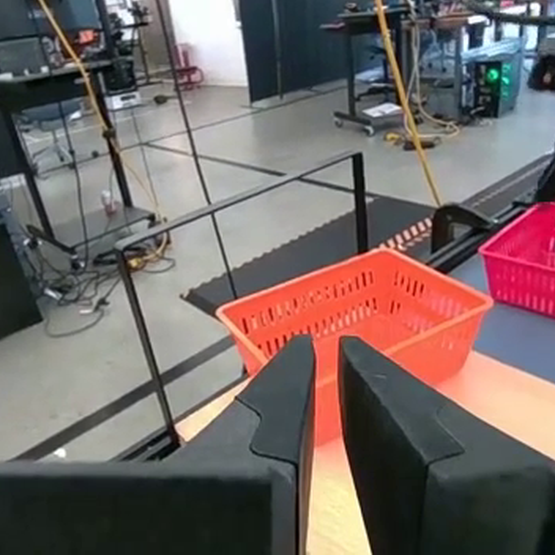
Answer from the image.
Question: What left-right shift would put the TCP in line with the red basket seen at (554, 284)?
Answer: right: 9.4 inches

Question: What is the distance that the fingertips are from the orange basket seen at (376, 297)?
Answer: about 11.9 inches

Question: How far forward of the tool tip is the red basket seen at (554, 284), along the tool axis?
Answer: about 13.1 inches

